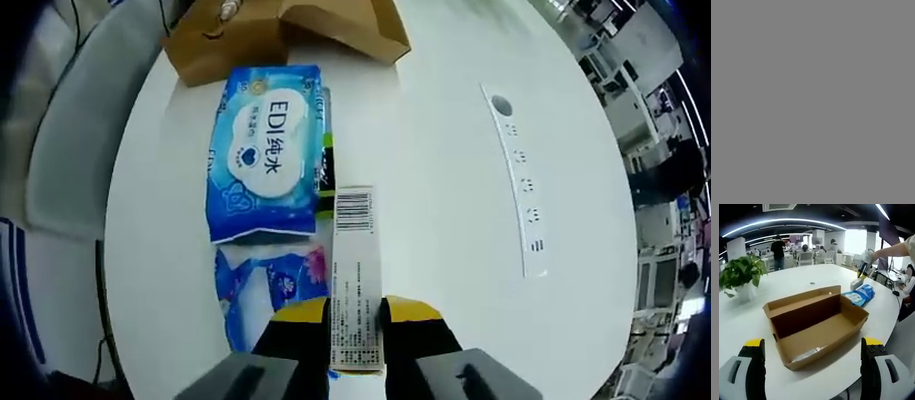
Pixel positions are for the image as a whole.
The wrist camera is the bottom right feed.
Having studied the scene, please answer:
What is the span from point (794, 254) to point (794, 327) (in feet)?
11.30

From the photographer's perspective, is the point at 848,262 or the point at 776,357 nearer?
the point at 776,357

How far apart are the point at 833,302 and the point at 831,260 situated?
3.27 metres

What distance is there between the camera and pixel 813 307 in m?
0.31

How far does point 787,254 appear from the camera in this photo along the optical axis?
110.19 inches

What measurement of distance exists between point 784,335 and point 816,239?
13.071ft

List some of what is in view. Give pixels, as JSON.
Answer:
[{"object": "white worktop", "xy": [720, 322]}]

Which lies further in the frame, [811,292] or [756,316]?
[811,292]

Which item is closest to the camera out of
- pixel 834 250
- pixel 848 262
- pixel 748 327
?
pixel 748 327

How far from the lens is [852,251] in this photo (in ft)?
14.47

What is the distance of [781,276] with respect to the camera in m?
0.76

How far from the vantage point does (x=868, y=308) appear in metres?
0.42

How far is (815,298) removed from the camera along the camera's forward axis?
46.2 cm

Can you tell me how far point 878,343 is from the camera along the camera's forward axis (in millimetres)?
79

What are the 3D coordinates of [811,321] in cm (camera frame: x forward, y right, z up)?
(33.1, -2.0, -7.6)

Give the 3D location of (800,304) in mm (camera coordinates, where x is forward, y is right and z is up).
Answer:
(403, -80, -13)

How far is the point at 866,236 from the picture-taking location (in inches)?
127.55

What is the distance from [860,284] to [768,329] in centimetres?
58.1
